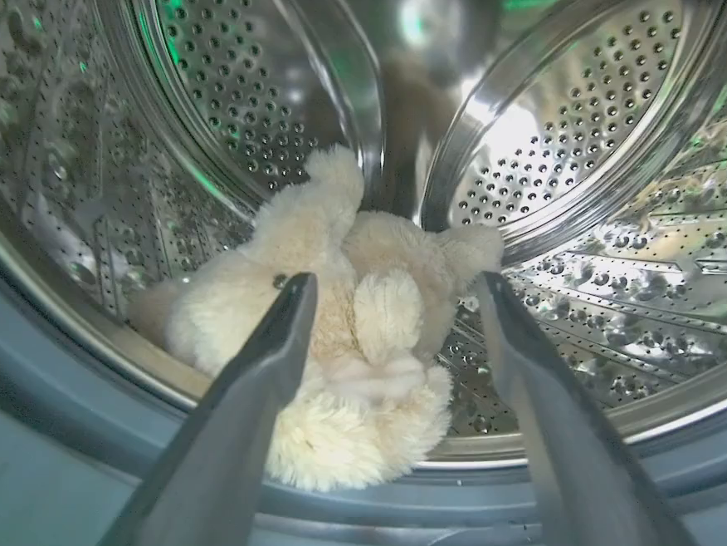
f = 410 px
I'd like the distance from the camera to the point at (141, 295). About 18.2 centimeters
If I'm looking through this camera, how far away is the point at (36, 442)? About 11.7 centimeters
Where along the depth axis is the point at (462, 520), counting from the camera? About 17.7 centimeters
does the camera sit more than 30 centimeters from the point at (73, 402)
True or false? False
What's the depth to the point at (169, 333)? About 17.9 centimeters
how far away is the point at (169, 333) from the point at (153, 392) About 2.8 centimeters
